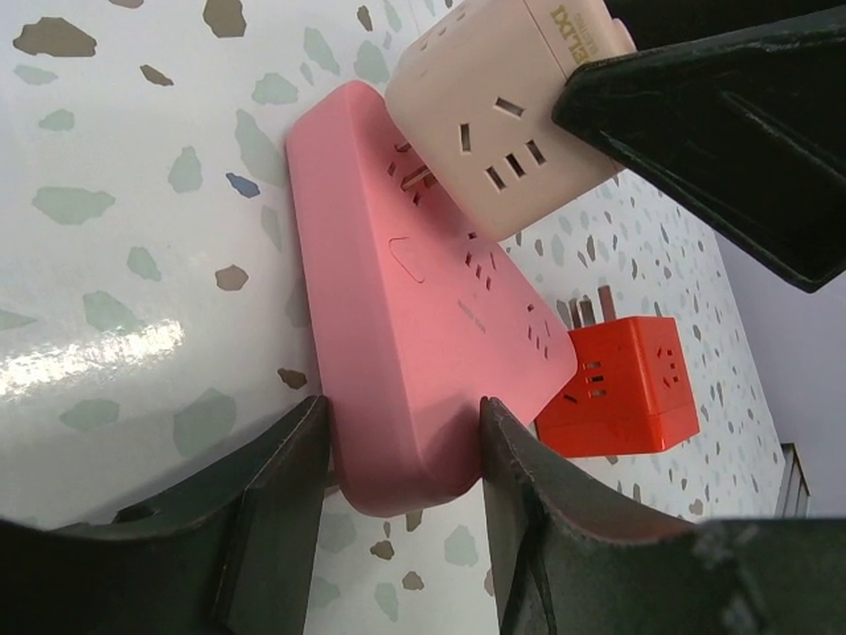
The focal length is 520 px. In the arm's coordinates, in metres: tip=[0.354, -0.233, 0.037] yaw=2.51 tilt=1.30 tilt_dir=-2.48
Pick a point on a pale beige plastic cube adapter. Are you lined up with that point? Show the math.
Pale beige plastic cube adapter: pixel (473, 89)
Going straight down, the gripper lands at: (403, 406)
Error right in the picture ≈ -0.017 m (as if seen from straight overhead; perspective puts the point's pixel right of the landing spot)
Error up in the picture ≈ 0.073 m
Picture right, in the arm's axes = (cos(yaw), sin(yaw)) = (cos(2.51), sin(2.51)) = (-0.807, 0.590)
Picture up, in the arm's axes = (-sin(yaw), cos(yaw)) = (-0.590, -0.807)
Move = error right * picture right + error up * picture up = -0.017 * (-0.807, 0.590) + 0.073 * (-0.590, -0.807) = (-0.029, -0.069) m
Target = tip + move = (0.354, -0.233) + (-0.029, -0.069) = (0.325, -0.302) m
Distance to move = sqrt((-0.029)^2 + (-0.069)^2) = 0.075 m
Lined up (within 0.02 m)? 0.075 >= 0.02, so no
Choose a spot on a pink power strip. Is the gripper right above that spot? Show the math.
Pink power strip: pixel (430, 324)
Going straight down, the gripper lands at: (403, 406)
Error right in the picture ≈ 0.001 m
Error up in the picture ≈ 0.023 m
Picture right, in the arm's axes = (cos(yaw), sin(yaw)) = (cos(2.51), sin(2.51)) = (-0.807, 0.590)
Picture up, in the arm's axes = (-sin(yaw), cos(yaw)) = (-0.590, -0.807)
Move = error right * picture right + error up * picture up = 0.001 * (-0.807, 0.590) + 0.023 * (-0.590, -0.807) = (-0.014, -0.018) m
Target = tip + move = (0.354, -0.233) + (-0.014, -0.018) = (0.340, -0.251) m
Distance to move = sqrt((-0.014)^2 + (-0.018)^2) = 0.023 m
Lined up (within 0.02 m)? 0.023 >= 0.02, so no
